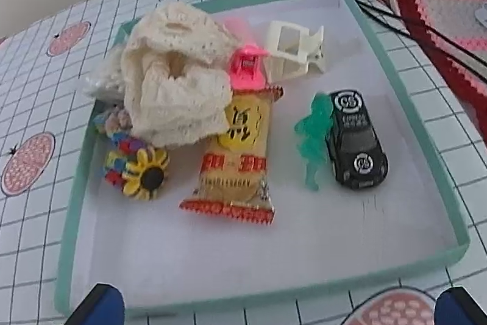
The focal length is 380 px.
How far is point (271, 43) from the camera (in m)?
0.276
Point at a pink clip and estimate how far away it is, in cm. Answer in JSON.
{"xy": [248, 65], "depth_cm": 25.7}
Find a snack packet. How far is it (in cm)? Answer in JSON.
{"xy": [236, 157], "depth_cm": 22.5}
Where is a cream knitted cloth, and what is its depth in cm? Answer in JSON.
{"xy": [172, 71], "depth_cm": 22.8}
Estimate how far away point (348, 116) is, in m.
0.226
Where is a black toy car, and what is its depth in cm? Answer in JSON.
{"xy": [354, 137], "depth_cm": 22.1}
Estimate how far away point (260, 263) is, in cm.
21.2
